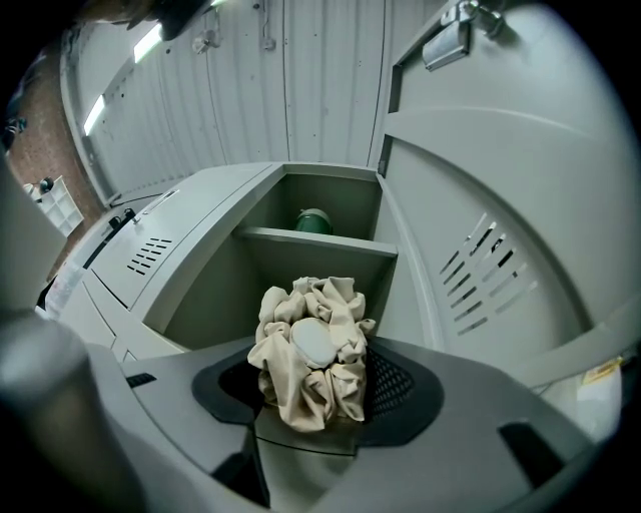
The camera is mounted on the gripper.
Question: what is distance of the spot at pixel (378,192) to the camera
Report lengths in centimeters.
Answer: 35.8

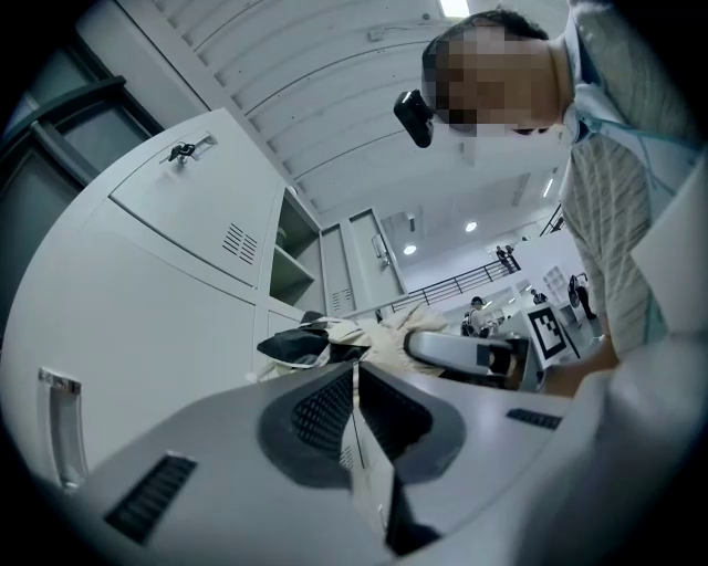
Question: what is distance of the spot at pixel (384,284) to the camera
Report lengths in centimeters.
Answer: 50.1

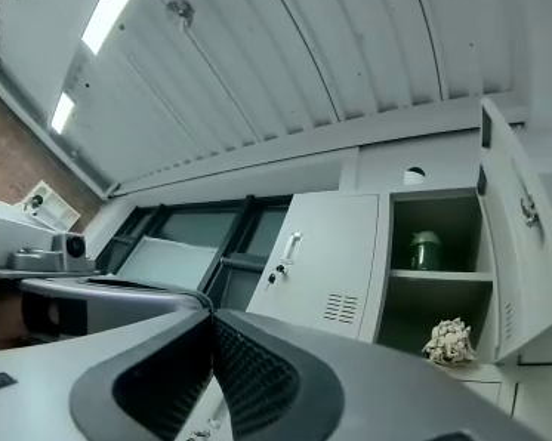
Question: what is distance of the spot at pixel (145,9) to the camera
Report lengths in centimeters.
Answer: 109.6

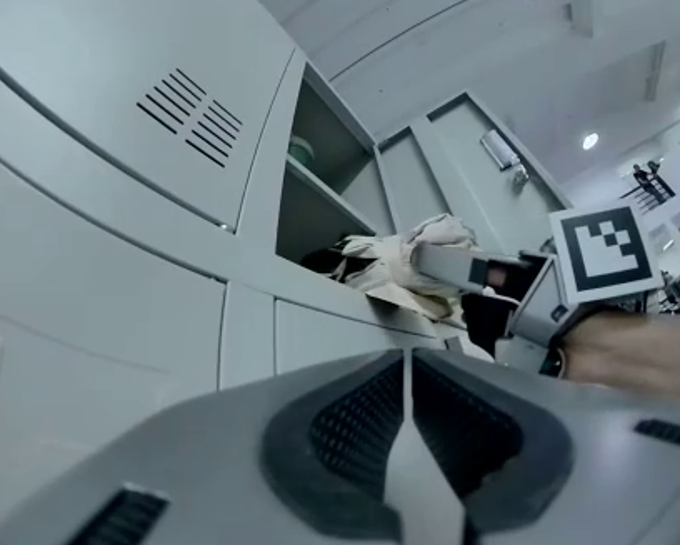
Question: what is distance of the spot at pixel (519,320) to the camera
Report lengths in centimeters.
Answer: 14.6

